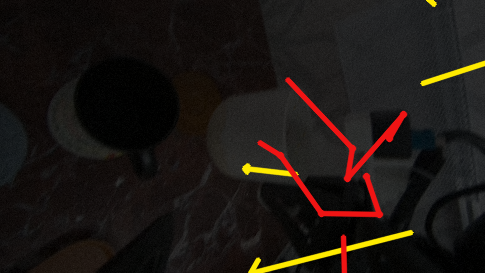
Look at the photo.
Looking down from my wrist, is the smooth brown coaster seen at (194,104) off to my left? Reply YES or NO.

YES

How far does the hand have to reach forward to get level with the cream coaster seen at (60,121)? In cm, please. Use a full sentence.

For the fingertips to be even with the cream coaster seen at (60,121), the arm must advance 14.0 cm.

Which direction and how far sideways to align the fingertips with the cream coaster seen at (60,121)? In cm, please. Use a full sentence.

The arm's lateral step to align the jaws with the cream coaster seen at (60,121) is 23.5 cm to the left.

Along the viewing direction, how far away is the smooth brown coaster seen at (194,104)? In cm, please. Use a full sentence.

The distance from the camera to the smooth brown coaster seen at (194,104) is 35.2 cm.

